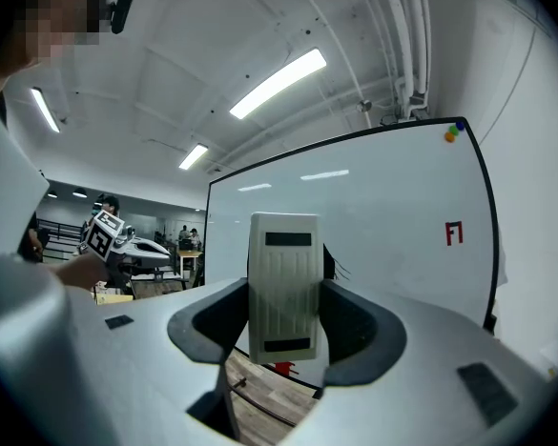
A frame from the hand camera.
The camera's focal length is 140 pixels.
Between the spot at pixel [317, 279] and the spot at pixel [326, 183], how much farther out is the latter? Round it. 34 centimeters
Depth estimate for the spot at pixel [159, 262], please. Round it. 27 centimeters
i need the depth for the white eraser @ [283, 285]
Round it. 10 centimeters
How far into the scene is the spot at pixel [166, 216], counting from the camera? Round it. 441 centimeters
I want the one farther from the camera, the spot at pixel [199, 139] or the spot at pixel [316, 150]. The spot at pixel [199, 139]
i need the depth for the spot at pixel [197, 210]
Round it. 489 centimeters
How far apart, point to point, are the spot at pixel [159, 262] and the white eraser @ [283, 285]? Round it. 33 centimeters
